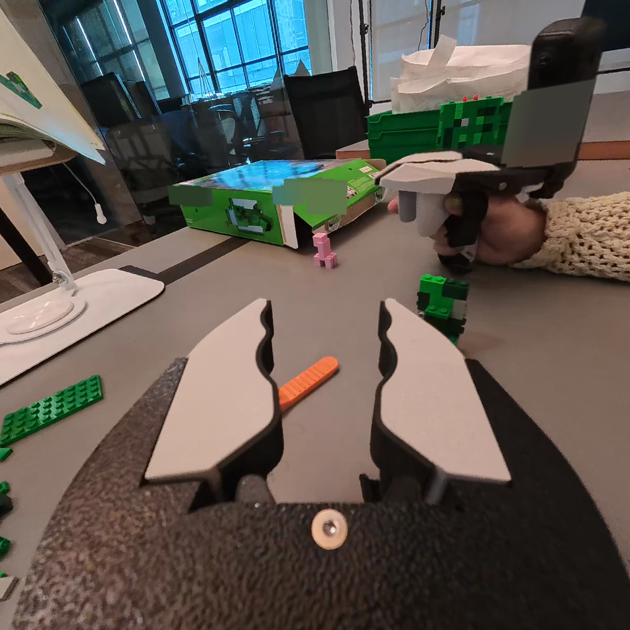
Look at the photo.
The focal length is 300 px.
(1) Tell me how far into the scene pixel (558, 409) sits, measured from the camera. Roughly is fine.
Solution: About 17 centimeters.
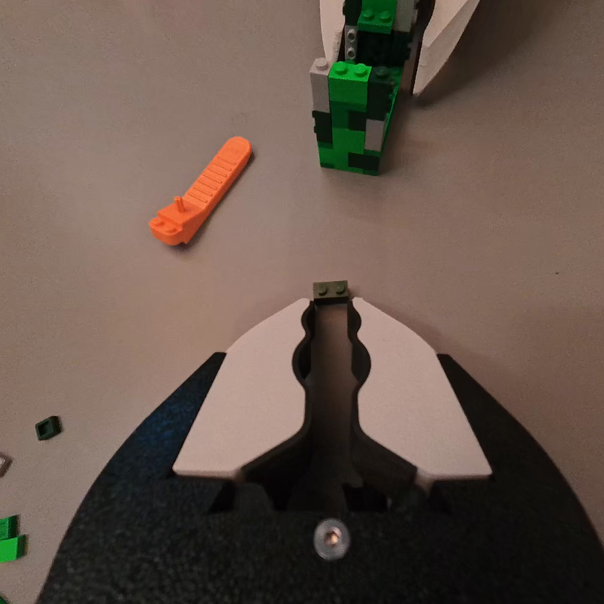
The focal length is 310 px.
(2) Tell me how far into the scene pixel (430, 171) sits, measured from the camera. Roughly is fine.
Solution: About 17 centimeters.
